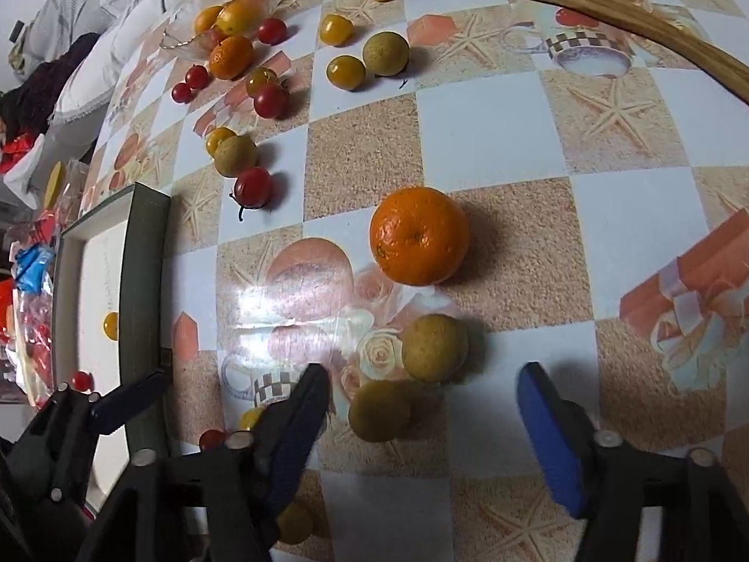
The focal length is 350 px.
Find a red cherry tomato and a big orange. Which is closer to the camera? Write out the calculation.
Red cherry tomato: at (273, 30), depth ≈ 19.7 cm
Big orange: at (419, 231), depth ≈ 12.5 cm
Compare the depths: 12.5 < 19.7
Answer: big orange
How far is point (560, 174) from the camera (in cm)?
14.4
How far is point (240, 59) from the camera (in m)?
0.199
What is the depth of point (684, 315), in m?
0.121
